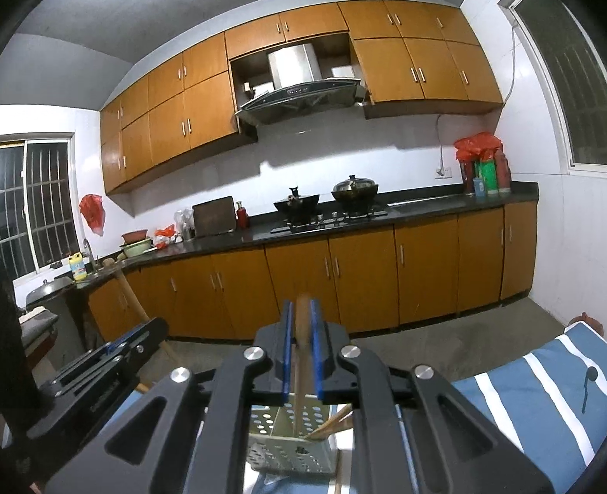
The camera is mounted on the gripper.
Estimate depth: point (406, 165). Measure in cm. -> 166.4cm or so.
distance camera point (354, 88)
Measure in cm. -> Close to 126.3cm.
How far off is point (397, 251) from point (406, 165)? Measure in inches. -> roughly 31.9in
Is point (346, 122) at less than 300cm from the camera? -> yes
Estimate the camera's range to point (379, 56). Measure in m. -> 1.169m from the camera.
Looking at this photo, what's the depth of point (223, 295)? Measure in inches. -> Roughly 59.9in from the viewpoint.
